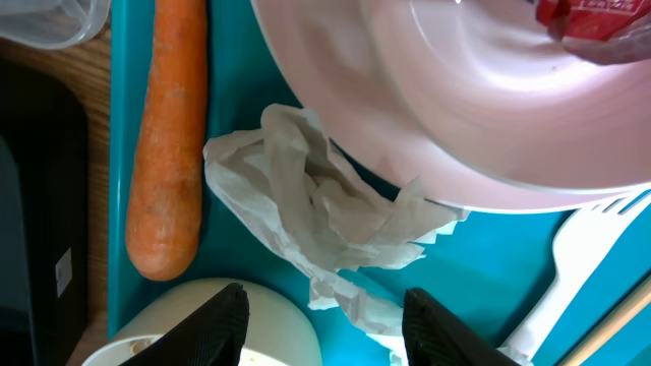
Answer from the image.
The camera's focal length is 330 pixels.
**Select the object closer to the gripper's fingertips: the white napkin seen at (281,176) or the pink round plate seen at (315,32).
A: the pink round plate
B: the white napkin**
B

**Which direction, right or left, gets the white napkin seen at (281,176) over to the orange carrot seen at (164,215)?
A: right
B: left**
B

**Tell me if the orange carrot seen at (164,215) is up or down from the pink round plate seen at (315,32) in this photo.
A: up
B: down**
B

